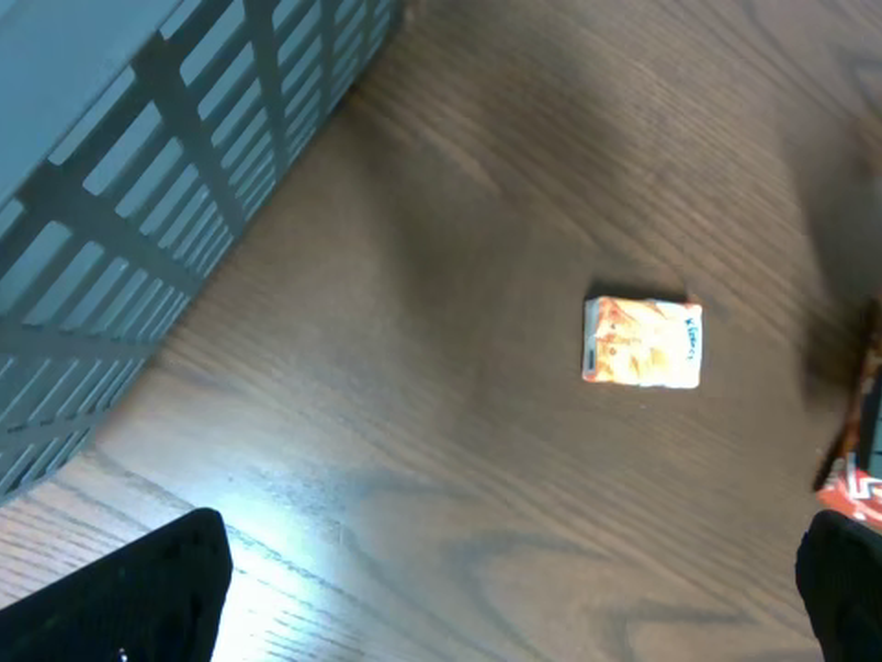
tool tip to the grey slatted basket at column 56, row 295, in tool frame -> 13.3 cm to the left / 0.6 cm up / 8.9 cm forward
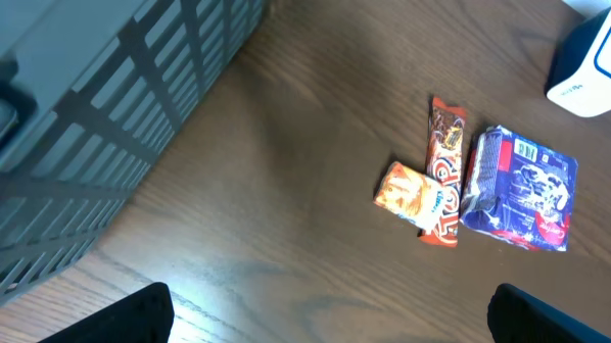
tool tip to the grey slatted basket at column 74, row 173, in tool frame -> 13.6 cm to the left / 0.1 cm up / 8.9 cm forward
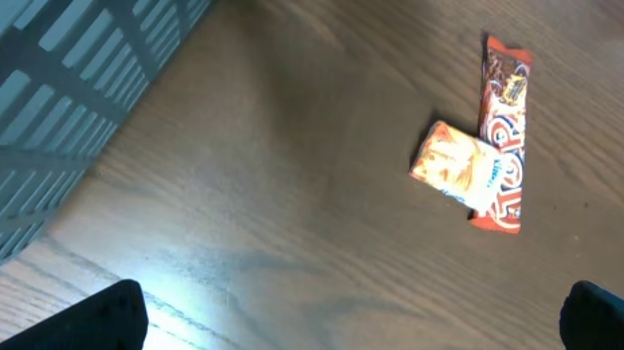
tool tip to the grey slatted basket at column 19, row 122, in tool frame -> 13.2 cm to the left / 0.7 cm up / 8.8 cm forward
